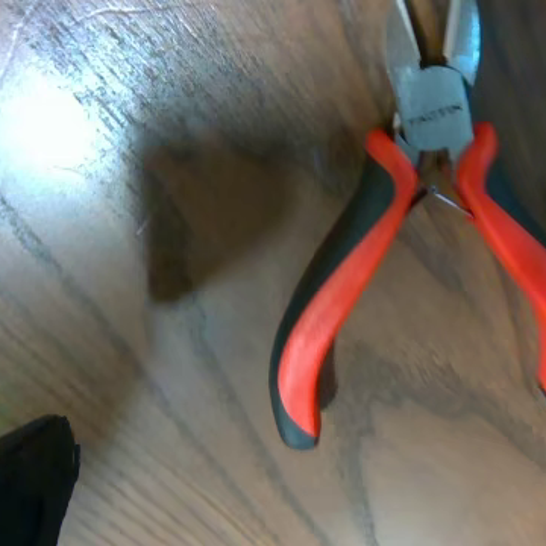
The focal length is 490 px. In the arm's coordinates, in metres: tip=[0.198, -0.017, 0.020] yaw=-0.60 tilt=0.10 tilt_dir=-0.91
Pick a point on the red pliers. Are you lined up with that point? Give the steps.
Red pliers: at (437, 126)
Spot straight below the gripper: (305, 375)
Error right in the picture ≈ 0.026 m
Error up in the picture ≈ 0.056 m
Picture right, in the arm's axes = (cos(yaw), sin(yaw)) = (cos(-0.60), sin(-0.60)) = (0.825, -0.565)
Picture up, in the arm's axes = (-sin(yaw), cos(yaw)) = (0.565, 0.825)
Move = error right × picture right + error up × picture up = 0.026 × (0.825, -0.565) + 0.056 × (0.565, 0.825) = (0.053, 0.032) m
Goal = tip + move = (0.198, -0.017) + (0.053, 0.032) = (0.251, 0.015) m
Length of the move = √(0.053² + 0.032²) = 0.062 m
Lined up (within 0.02 m)? 0.062 ≥ 0.02, so no
